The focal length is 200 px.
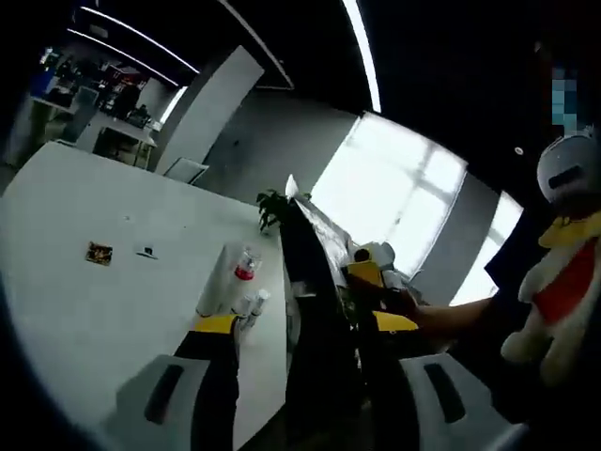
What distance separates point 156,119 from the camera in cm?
378.0

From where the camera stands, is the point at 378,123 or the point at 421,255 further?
the point at 378,123

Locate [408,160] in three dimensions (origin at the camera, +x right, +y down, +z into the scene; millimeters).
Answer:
(1425, -891, 2364)

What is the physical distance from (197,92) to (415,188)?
329.0 cm

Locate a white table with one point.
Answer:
(84, 310)

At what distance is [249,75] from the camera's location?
243.8 cm

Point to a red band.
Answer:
(244,274)

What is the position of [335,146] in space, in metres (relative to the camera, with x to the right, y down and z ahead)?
(0.446, -1.152, 2.720)

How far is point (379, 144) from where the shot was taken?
2531 millimetres

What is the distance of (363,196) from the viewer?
8.310ft

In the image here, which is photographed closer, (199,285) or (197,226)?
(199,285)

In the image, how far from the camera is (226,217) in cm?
102.6

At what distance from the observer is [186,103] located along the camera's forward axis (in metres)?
2.094

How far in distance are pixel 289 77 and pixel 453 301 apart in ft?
13.803

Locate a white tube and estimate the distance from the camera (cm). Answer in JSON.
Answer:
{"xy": [214, 282], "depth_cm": 28.2}

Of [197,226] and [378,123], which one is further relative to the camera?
[378,123]

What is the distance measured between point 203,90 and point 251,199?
187.3 cm

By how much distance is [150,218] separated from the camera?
0.502 meters

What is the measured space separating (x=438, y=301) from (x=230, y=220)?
2.467 m

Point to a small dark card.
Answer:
[99,252]

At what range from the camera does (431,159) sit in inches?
88.48
